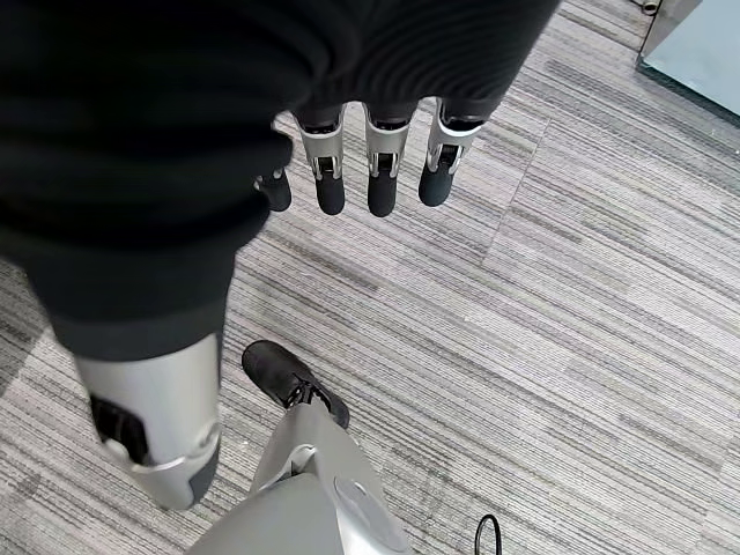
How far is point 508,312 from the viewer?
1.807 ft

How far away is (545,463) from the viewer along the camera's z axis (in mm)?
515

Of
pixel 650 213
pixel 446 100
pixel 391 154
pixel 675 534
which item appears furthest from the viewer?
pixel 650 213

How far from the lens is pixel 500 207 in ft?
1.908

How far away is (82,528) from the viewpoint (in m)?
0.483

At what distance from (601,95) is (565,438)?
1.881 feet

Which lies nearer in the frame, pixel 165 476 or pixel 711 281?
pixel 165 476

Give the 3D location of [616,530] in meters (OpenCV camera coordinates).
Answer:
(0.372, 0.326, 0.503)

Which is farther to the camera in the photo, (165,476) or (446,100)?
(446,100)

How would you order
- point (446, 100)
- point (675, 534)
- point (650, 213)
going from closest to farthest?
1. point (446, 100)
2. point (675, 534)
3. point (650, 213)

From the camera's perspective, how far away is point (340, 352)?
0.533 meters

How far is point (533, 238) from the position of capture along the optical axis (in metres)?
0.574

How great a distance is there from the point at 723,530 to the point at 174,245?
800 mm

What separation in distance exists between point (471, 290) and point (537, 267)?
0.112m

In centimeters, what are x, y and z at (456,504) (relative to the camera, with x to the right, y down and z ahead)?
(14.6, 28.7, 50.1)

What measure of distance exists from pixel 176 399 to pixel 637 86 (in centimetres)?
86.7

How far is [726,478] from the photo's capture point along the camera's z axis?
518 millimetres

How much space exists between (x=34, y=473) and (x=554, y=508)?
2.350 feet

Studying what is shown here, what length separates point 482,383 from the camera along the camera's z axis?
53.1 centimetres

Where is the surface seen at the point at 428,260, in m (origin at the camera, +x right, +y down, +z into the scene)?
(0.121, -0.054, 0.561)

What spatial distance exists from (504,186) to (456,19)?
57.9 centimetres

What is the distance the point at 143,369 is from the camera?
62mm

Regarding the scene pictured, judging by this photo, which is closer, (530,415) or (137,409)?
(137,409)
